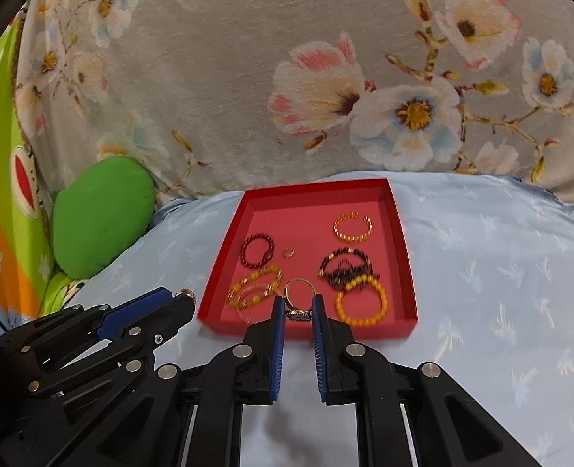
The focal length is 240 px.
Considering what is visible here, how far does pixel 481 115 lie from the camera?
0.302 meters

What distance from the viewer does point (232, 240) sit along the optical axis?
1.183ft

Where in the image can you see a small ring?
(288, 251)

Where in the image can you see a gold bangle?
[353,228]

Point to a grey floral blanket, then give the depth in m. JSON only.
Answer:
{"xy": [239, 77], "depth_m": 0.362}

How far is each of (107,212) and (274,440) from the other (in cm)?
57.7

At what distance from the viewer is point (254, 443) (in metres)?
0.172

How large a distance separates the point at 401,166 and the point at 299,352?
404 millimetres

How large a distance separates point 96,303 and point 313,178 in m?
0.540

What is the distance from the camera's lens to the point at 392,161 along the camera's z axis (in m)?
0.446

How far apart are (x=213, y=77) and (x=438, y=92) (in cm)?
39.5

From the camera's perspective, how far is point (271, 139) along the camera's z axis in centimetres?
46.0

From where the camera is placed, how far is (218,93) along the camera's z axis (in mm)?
391

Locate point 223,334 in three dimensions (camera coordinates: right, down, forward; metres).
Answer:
(-0.081, 0.125, 0.280)

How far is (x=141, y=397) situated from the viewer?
0.051 metres

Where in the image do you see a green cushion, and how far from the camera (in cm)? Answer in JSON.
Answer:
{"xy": [101, 231], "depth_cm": 45.9}

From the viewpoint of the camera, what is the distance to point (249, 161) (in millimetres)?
512

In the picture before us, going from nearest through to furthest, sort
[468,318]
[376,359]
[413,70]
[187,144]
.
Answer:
[376,359] < [468,318] < [413,70] < [187,144]

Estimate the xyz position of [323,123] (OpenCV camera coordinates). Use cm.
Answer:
(6.5, -20.2, 41.6)

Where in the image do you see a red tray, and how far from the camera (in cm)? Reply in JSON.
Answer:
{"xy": [318, 187], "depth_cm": 39.2}

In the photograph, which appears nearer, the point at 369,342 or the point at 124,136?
the point at 369,342

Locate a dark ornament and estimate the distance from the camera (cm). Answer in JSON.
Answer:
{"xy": [298, 315], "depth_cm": 11.6}

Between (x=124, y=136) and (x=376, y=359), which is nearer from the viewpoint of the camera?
(x=376, y=359)
